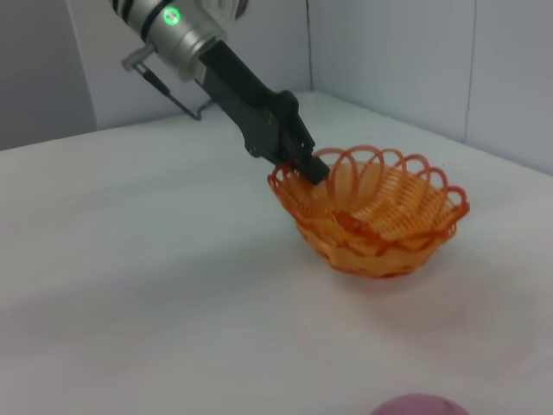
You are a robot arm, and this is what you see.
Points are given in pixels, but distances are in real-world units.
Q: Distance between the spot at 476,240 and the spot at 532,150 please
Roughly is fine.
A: 0.20 m.
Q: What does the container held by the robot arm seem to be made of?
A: Translucent plastic
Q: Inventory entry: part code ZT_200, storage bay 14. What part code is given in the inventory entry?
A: The part code is ZT_200.
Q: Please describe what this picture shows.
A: A robot arm grips the rim of an orange basket with a looped edge on a white surface, with pale walls behind it and part of a pink object at the bottom edge.
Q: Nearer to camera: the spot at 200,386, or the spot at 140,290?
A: The spot at 200,386.
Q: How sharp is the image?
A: The image is somewhat soft and slightly blurry.
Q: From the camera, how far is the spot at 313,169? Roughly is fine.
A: 0.46 m.
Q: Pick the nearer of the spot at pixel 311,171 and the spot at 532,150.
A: The spot at pixel 311,171.
